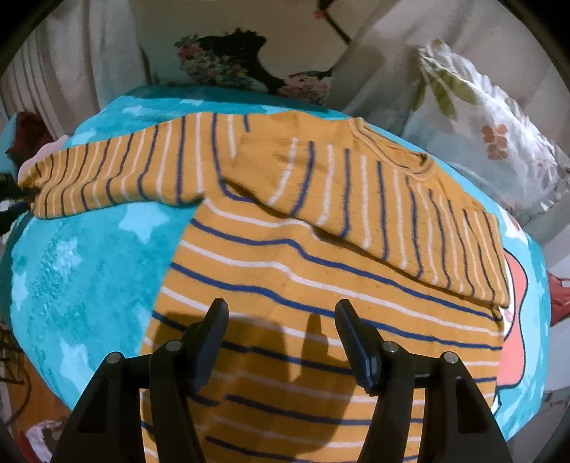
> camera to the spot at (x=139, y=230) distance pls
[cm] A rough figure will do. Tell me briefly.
The spot at (x=139, y=230) is at a depth of 17 cm.
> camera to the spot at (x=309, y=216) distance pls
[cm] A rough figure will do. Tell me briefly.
The spot at (x=309, y=216) is at a depth of 18 cm.
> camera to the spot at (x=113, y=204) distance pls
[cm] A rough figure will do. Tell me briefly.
The spot at (x=113, y=204) is at a depth of 18 cm.
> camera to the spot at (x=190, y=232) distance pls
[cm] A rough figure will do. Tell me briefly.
The spot at (x=190, y=232) is at a depth of 17 cm.
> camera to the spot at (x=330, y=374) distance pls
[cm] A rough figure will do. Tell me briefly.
The spot at (x=330, y=374) is at a depth of 13 cm.
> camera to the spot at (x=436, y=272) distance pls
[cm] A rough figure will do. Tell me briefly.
The spot at (x=436, y=272) is at a depth of 18 cm.
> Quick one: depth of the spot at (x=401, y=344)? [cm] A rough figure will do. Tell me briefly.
The spot at (x=401, y=344) sits 15 cm from the camera.
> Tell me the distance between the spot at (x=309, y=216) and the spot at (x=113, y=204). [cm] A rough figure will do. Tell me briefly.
From the spot at (x=309, y=216) to the spot at (x=113, y=204) it is 20 cm.
